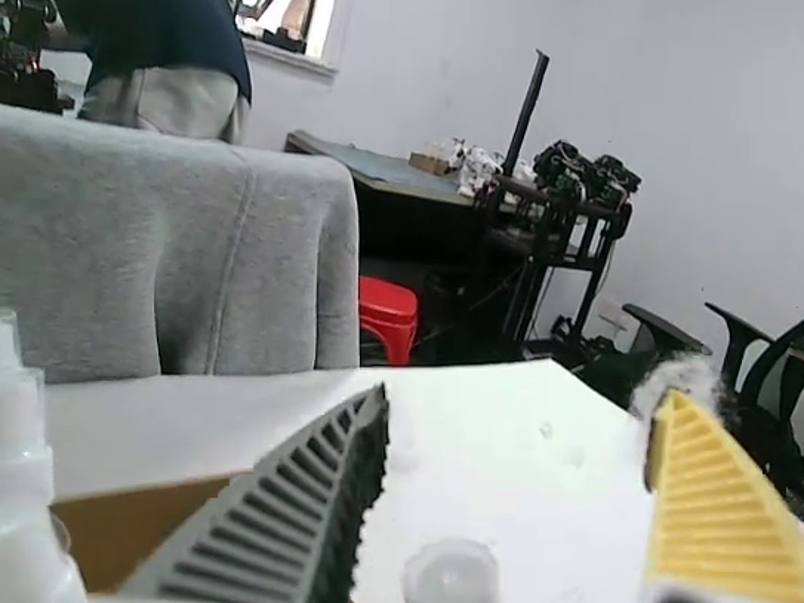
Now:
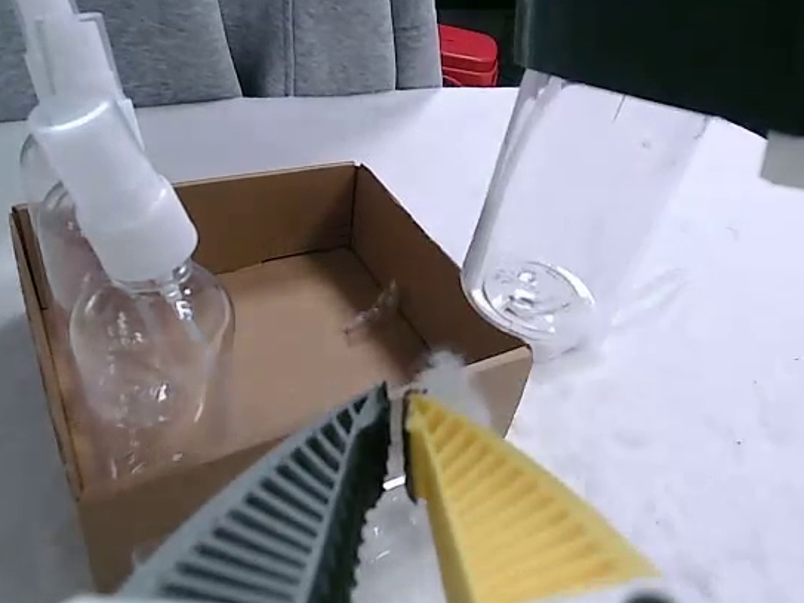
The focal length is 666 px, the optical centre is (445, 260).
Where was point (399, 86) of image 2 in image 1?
[317, 366]
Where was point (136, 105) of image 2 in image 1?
[51, 383]
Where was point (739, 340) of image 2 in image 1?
out of view
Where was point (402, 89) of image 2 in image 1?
[319, 369]
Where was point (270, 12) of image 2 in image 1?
[202, 301]
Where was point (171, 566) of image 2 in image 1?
on the gripper
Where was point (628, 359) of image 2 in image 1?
out of view
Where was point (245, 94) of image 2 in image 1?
[163, 371]
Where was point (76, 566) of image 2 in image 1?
out of view
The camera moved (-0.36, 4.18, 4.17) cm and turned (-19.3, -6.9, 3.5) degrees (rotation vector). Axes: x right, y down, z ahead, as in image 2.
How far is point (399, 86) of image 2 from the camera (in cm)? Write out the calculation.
Same point in image 1: (317, 366)
Lens distortion: small
Corrected for the turn = (317, 366) rotated by (19.3, 6.9, -3.5) degrees = (399, 145)
Parallax in y = 145 - 86 = 59 px
Pixels from centre = 145 - 260 = -115 px
Depth = (focal length * move down - pixels from centre * move ahead) / parallax = (666 * 4.18 - (-115) * 4.17) / 59 = (2783.88 - (-479.55)) / 59 = 3263.43 / 59 = 55.3 cm
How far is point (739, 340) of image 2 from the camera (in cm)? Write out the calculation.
Same point in image 1: out of view, so can't triangulate
Depth by eye: about 35.4 cm
